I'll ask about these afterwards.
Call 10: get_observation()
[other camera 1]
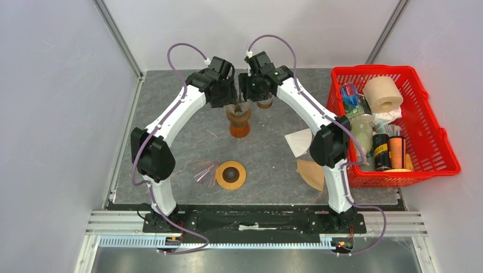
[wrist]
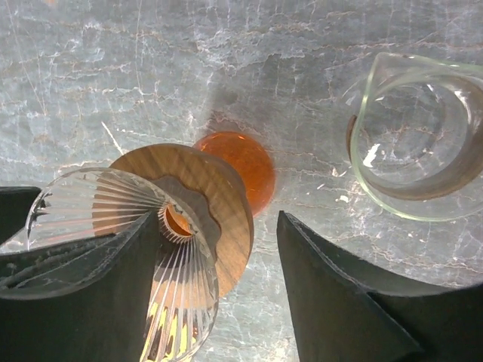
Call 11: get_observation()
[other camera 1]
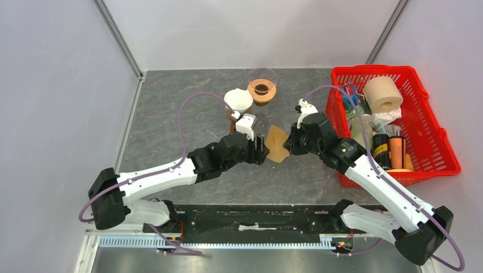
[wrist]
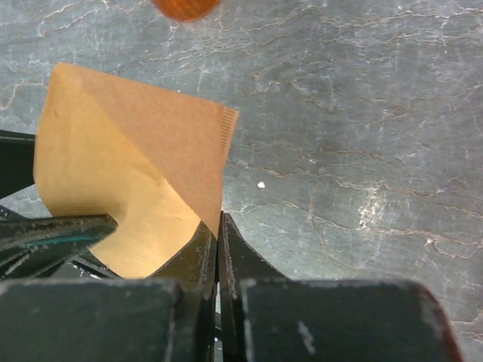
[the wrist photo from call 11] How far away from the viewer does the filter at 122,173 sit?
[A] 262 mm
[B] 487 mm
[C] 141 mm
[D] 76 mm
[C] 141 mm
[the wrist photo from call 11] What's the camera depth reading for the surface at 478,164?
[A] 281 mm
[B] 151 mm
[A] 281 mm
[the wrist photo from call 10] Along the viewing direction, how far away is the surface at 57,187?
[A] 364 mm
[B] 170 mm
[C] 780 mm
[B] 170 mm
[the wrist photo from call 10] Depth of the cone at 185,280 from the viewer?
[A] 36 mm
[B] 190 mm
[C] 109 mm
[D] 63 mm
[B] 190 mm
